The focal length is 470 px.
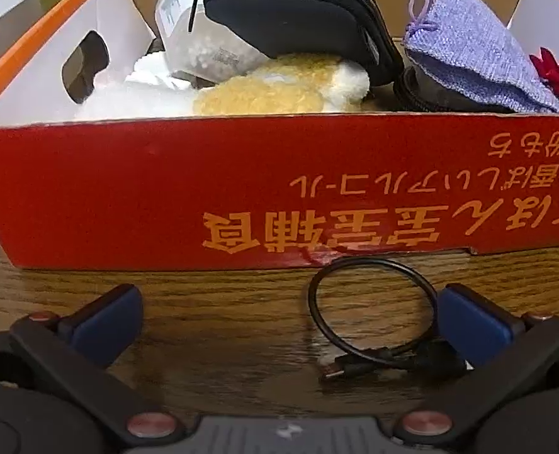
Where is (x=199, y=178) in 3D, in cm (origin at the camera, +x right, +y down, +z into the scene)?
(-2.5, -1.5, 14.6)

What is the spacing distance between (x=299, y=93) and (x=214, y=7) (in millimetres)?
55

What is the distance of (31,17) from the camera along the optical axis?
0.443 meters

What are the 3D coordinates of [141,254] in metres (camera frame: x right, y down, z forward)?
(-0.052, 0.011, 0.174)

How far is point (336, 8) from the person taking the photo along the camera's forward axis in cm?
17.4

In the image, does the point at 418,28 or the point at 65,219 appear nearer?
the point at 65,219

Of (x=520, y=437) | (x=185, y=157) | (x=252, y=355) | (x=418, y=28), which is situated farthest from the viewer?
(x=418, y=28)

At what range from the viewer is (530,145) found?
0.142 m

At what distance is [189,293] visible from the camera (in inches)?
7.03

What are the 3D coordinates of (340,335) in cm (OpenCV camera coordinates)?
(2.1, 3.9, 16.5)

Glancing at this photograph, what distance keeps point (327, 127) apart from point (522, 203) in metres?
0.087

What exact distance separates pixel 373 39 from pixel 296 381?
0.143 metres

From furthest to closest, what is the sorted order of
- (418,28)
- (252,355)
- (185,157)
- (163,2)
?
(163,2)
(418,28)
(252,355)
(185,157)

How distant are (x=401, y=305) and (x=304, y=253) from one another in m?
0.042

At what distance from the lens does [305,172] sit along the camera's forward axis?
0.146m

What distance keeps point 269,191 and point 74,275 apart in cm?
9.5

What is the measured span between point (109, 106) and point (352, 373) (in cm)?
14.0

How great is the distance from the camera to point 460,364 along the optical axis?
15.0cm

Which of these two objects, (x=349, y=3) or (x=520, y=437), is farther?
(x=349, y=3)

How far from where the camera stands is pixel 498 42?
21.5cm

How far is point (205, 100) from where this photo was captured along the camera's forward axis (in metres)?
0.169

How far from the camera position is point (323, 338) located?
164 millimetres
